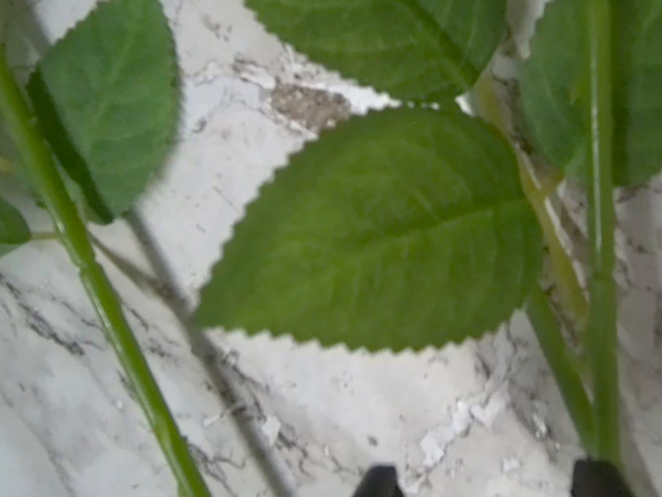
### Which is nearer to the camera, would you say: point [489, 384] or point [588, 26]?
Point [588, 26], I think.

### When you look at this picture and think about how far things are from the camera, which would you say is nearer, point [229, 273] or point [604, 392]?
Pretty sure it's point [229, 273].

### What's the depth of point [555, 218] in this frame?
It's 11.0 centimetres away.

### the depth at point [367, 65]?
The camera is 9.0 centimetres from point [367, 65].

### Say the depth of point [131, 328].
The depth is 14.6 centimetres.

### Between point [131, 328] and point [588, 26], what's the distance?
Just about 10.9 centimetres.

